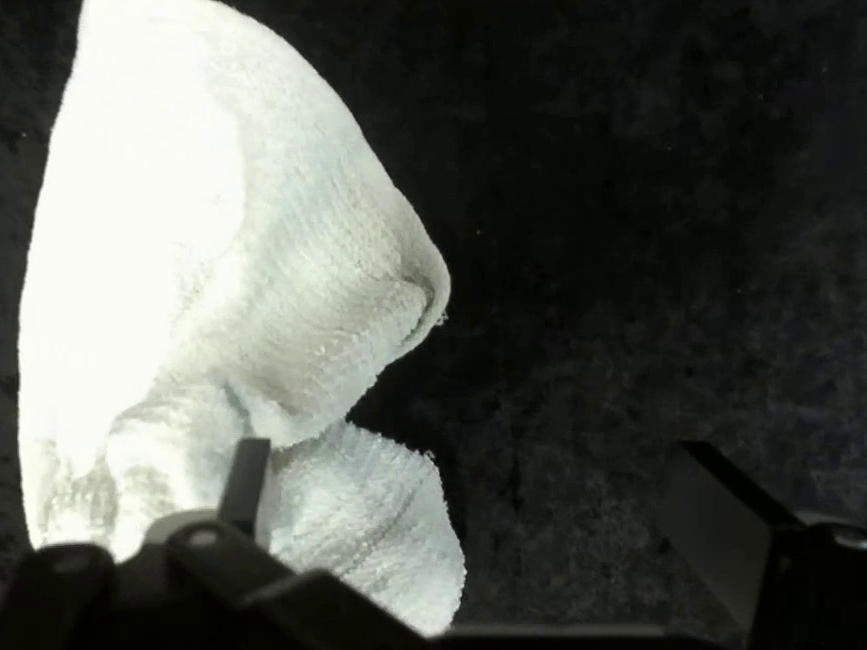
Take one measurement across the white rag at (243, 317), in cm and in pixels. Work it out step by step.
Actual size ≈ 14.0 cm
Edge pixels: (20, 317), (441, 317)
Size in pixels = 441 − 20 = 421 px
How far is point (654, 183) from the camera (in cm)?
23.7
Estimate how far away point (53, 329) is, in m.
0.24
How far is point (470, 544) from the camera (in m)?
0.28
